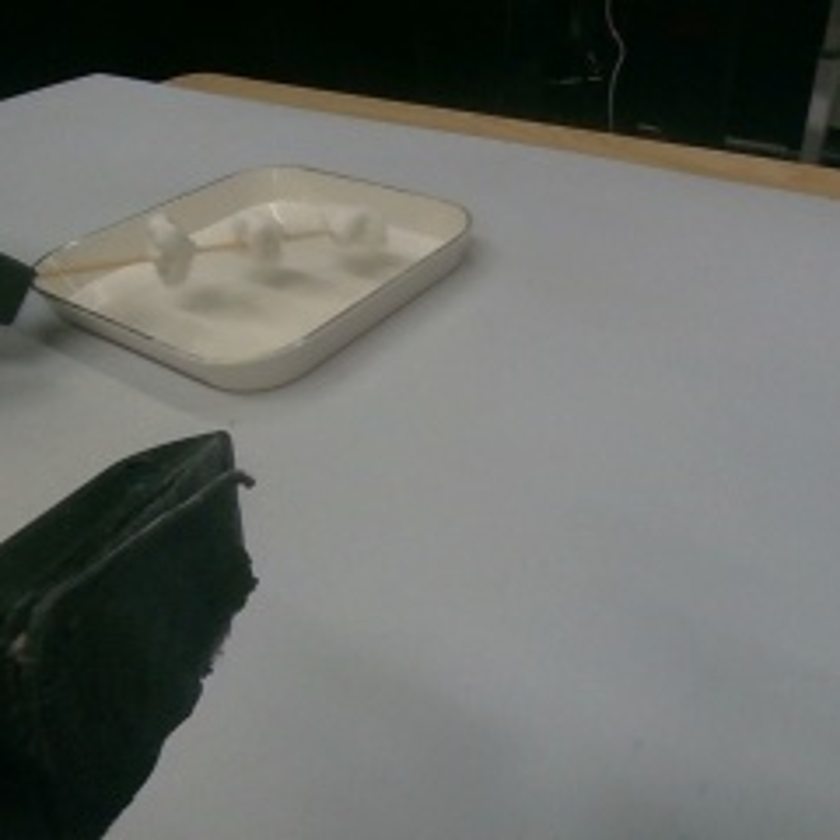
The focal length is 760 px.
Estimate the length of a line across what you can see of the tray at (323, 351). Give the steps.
Physical span ≈ 15.6 cm
Edges: (113, 341), (437, 200)
Apparent span = sqrt((437 - 113)^2 + (341 - 200)^2) = 353 px
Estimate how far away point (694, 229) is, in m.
0.37
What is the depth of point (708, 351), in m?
0.29
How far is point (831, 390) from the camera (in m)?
0.27
